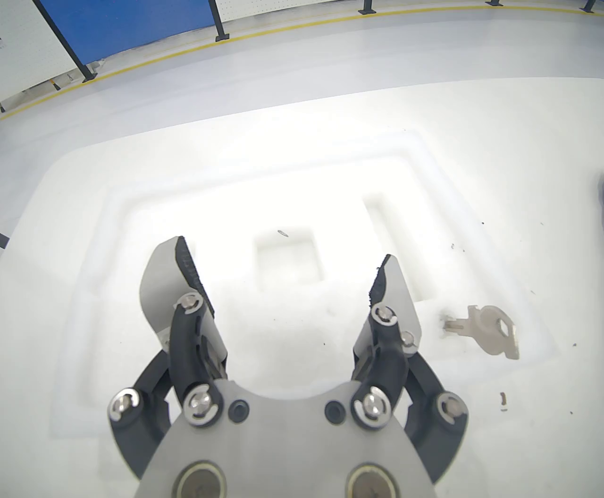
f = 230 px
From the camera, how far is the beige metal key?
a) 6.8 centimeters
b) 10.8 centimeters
b)
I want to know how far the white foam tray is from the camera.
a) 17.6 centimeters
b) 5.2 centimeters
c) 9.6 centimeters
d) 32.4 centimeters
a)
